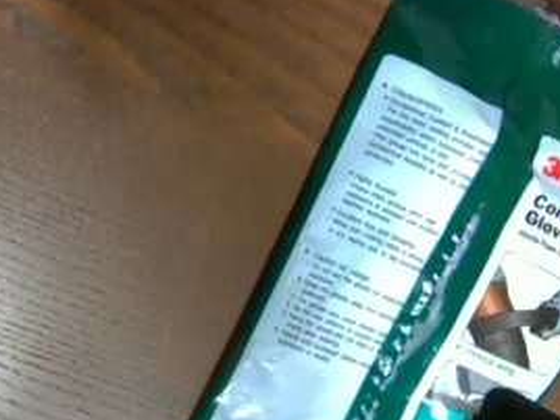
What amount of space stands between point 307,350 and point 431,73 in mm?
114

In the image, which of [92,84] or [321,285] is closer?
[92,84]

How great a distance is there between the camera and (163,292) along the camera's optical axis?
0.257 metres

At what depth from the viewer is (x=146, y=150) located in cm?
24.6

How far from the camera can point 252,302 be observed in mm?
266

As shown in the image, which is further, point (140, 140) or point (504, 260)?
point (504, 260)

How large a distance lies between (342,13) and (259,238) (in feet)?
0.296

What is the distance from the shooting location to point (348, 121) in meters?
0.259

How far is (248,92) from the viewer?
0.253 m

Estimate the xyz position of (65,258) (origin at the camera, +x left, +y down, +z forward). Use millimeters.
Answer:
(80, 18, 244)

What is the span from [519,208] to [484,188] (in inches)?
0.65

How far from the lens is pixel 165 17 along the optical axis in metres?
0.240

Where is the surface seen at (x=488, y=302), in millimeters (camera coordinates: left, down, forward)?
(-77, 35, 277)

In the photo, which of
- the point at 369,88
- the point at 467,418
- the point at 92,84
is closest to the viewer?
the point at 92,84

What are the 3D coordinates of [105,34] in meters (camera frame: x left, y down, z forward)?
(0.063, -0.063, 0.235)

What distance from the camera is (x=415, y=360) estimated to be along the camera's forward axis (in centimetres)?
27.5

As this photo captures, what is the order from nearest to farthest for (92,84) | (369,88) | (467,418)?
(92,84) < (369,88) < (467,418)

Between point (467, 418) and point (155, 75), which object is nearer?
point (155, 75)

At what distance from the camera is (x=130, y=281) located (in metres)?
0.253

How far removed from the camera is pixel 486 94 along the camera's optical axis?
10.58 inches

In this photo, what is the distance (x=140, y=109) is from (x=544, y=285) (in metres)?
0.170

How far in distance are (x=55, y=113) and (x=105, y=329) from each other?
8.4cm

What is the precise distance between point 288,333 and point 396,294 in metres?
0.044
